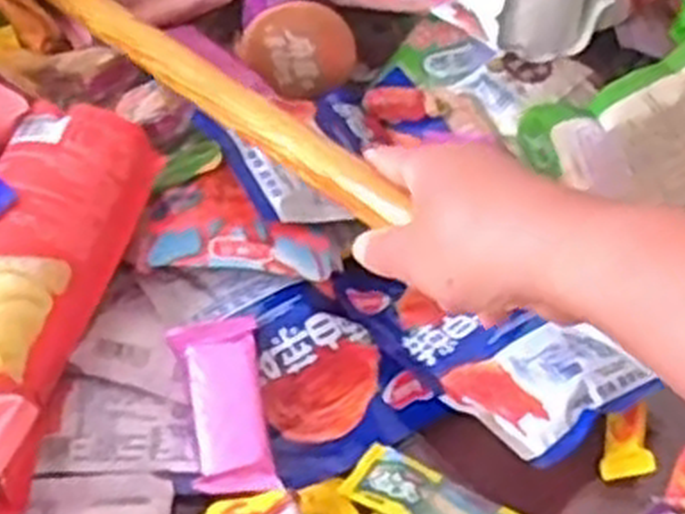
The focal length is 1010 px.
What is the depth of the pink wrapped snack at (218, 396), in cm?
51.2
